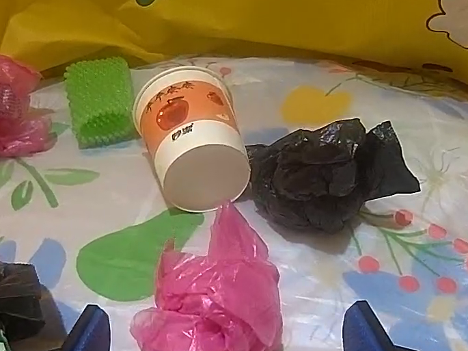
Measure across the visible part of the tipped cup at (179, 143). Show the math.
True span ≈ 5.8 cm
Endpoints: (147, 155), (237, 122)
Span in the image = √((237 − 147)² + (155 − 122)²) = 96 px
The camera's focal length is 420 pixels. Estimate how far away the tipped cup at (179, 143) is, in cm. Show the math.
Depth = focal length × true span ÷ span in the image = 420 × 5.8 ÷ 96 = 25.4 cm
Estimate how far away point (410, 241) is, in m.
0.233
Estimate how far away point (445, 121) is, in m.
0.317
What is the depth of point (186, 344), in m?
0.141
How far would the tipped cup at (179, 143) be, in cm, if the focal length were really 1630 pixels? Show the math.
Depth = focal length × true span ÷ span in the image = 1630 × 5.8 ÷ 96 = 98.5 cm
